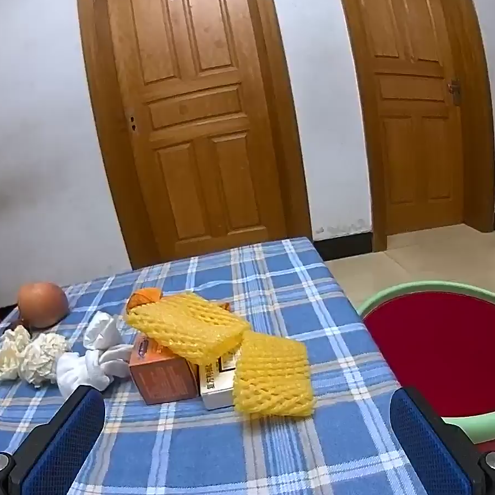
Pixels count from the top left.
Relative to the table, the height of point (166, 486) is 0.0 inches.
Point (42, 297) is 1.8 inches above the table.
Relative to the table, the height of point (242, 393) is 1.2 inches.
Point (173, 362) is 1.5 inches above the table.
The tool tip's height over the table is 3.8 inches.
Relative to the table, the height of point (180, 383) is 0.7 inches.
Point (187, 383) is 0.6 inches above the table.
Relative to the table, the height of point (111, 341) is 1.4 inches.
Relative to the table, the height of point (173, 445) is 0.0 inches.
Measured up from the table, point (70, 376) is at 1.3 inches.
